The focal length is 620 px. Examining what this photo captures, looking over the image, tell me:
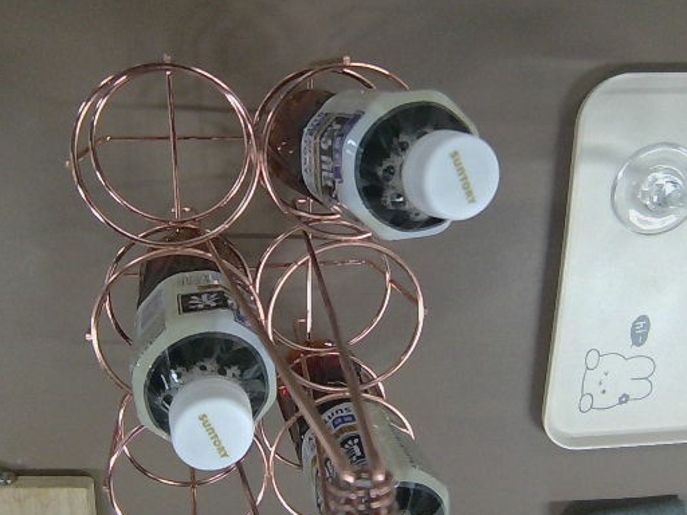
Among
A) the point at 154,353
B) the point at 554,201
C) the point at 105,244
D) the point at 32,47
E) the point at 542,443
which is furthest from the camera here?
the point at 542,443

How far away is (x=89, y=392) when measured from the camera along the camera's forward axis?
0.475 meters

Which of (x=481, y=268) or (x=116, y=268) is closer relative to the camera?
(x=116, y=268)

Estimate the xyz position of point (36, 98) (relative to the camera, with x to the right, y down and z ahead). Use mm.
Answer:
(-203, -105, 408)

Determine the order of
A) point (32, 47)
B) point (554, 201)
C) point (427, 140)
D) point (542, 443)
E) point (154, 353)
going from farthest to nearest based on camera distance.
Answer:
point (542, 443) → point (554, 201) → point (32, 47) → point (154, 353) → point (427, 140)

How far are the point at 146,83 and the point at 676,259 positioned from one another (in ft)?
1.381

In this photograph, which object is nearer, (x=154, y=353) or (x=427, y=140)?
(x=427, y=140)

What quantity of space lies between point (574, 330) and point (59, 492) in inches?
17.04

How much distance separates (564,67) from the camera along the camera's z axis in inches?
17.64

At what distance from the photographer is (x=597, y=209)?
483 mm

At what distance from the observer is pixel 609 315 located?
0.513 m

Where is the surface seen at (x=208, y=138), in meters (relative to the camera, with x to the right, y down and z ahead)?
(-0.093, -0.081, 0.427)

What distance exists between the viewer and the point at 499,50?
43.9 cm

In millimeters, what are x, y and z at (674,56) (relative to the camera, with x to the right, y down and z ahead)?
(233, -142, 455)

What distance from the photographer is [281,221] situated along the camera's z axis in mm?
454

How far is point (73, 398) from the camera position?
475 mm

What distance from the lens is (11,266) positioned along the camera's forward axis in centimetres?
43.8

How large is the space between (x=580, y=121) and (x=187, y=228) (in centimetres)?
29.0

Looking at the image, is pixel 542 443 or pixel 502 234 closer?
pixel 502 234

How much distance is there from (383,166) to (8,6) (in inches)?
11.38

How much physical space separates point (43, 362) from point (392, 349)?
0.269 metres

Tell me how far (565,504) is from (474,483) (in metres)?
0.093

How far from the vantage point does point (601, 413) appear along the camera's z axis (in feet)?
1.775
